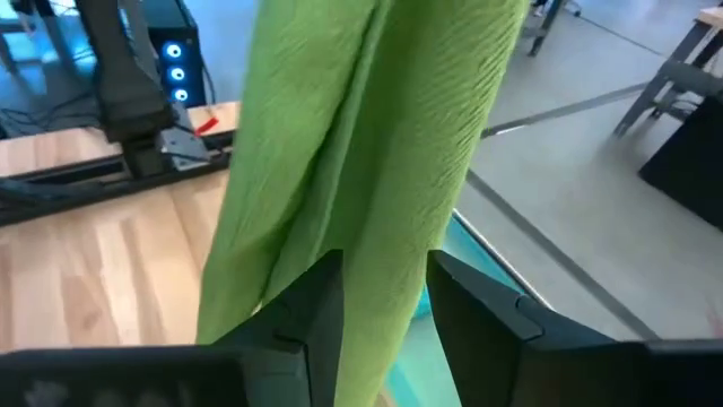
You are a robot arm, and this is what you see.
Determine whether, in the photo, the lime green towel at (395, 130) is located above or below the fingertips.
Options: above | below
above
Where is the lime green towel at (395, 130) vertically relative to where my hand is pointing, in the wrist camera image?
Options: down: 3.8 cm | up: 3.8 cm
up: 3.8 cm
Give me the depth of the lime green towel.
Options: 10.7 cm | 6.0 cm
10.7 cm
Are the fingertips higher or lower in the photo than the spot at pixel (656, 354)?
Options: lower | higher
higher
